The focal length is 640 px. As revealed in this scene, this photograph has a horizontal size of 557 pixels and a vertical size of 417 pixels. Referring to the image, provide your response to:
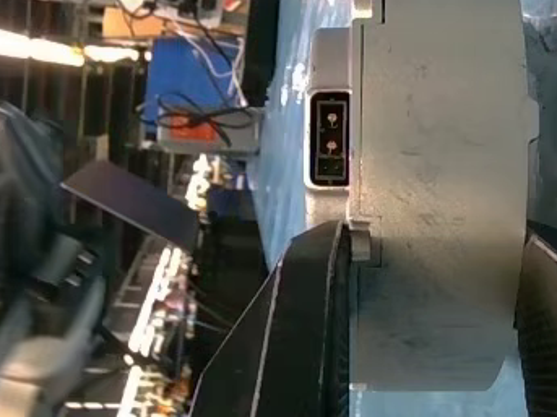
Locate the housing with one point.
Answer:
(434, 154)

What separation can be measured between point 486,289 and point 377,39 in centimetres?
4.0

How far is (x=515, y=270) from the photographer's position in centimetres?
8.8

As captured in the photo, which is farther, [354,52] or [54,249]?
[54,249]

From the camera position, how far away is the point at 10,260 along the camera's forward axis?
0.831 feet

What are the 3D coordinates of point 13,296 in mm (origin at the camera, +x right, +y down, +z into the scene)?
(-101, 34, 263)

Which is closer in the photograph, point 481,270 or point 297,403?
point 297,403

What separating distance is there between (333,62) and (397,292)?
0.041 metres

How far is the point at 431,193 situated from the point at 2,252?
0.204 m

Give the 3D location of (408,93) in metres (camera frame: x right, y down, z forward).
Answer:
(0.019, -0.016, 0.090)

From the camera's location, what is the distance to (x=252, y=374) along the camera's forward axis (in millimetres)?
68

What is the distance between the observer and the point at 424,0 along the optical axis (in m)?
0.095

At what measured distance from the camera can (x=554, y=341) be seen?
74mm

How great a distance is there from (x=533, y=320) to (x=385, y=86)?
1.51 inches

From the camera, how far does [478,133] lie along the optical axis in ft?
0.286

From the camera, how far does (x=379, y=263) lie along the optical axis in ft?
0.299

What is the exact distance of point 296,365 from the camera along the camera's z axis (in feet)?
0.221
